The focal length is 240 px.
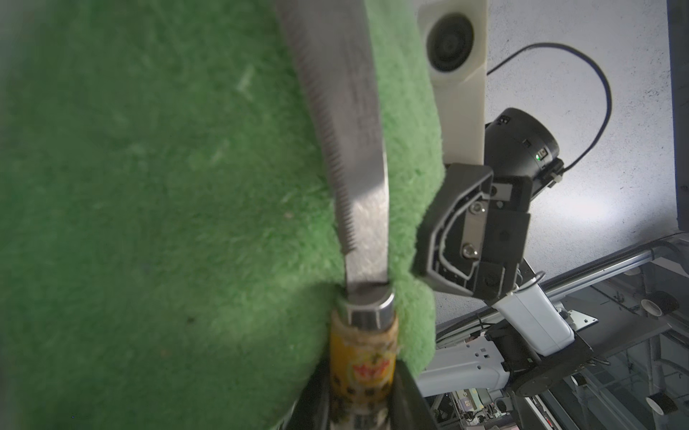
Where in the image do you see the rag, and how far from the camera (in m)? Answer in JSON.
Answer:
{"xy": [168, 186], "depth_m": 0.047}

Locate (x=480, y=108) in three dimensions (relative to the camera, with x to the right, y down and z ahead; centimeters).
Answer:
(6.6, -5.8, 12.4)

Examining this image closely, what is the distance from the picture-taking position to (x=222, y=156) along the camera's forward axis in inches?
1.84

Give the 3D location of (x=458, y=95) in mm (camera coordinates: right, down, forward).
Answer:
(54, -63, 122)

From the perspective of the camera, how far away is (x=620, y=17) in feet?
1.535

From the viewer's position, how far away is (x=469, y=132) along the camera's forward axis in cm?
13.1

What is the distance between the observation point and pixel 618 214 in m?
0.597

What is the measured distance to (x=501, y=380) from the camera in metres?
0.361

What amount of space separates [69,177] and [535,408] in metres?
0.816

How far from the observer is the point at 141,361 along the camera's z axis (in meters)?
0.062

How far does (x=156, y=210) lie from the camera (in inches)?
1.93

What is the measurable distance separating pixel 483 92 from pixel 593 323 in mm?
749

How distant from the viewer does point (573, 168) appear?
1.846ft

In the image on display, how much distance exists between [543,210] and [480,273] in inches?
24.41

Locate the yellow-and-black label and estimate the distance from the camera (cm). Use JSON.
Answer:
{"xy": [358, 368], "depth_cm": 6.3}

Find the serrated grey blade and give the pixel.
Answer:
(354,148)

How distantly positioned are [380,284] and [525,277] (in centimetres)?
28.7

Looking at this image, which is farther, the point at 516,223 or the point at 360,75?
the point at 516,223

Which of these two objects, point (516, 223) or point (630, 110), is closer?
point (516, 223)

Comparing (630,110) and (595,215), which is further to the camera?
(595,215)
